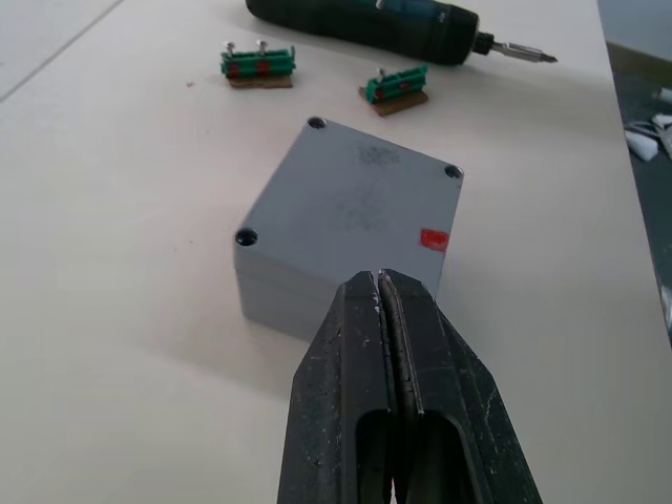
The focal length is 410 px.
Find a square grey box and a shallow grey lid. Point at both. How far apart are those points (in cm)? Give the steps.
Square grey box: at (275, 297), depth: about 14.2 cm
Shallow grey lid: at (362, 198), depth: about 14.3 cm
Difference across the image: about 4.5 cm
Depth difference = 14.3 - 14.2 = 0.1 cm
Distance = sqrt(difference across the image^2 + depth difference^2) = sqrt(4.5^2 + 0.1^2) = 4.5 cm
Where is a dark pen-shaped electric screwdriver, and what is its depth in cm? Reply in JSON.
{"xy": [362, 21], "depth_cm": 26.7}
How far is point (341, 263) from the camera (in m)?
0.127
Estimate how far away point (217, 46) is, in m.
0.263
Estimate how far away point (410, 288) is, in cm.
8.1
